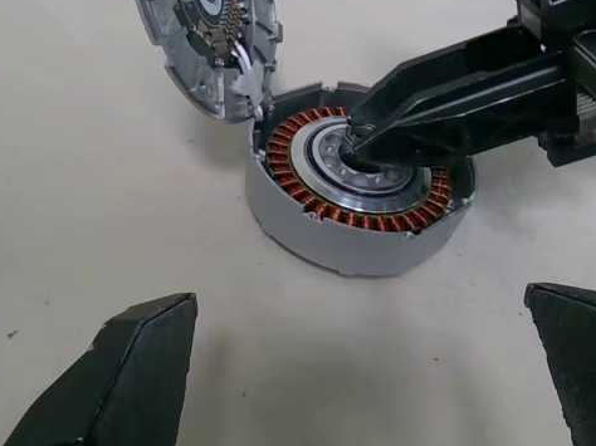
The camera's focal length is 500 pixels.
Prompt: What's the distance to the surface at (582, 425) from the camera position?
Response: About 81 millimetres

Prompt: Range to the surface at (506, 192)?
Response: About 228 millimetres

Prompt: The surface at (132, 322) and the surface at (385, 238): which is further from the camera?
Response: The surface at (385, 238)

Prompt: How far does the camera sit from the surface at (594, 121)?
Response: About 155 millimetres

Prompt: Say whether the surface at (185, 364) sits closer to the lens than the surface at (314, 146) does. Reply YES or NO.
Response: YES

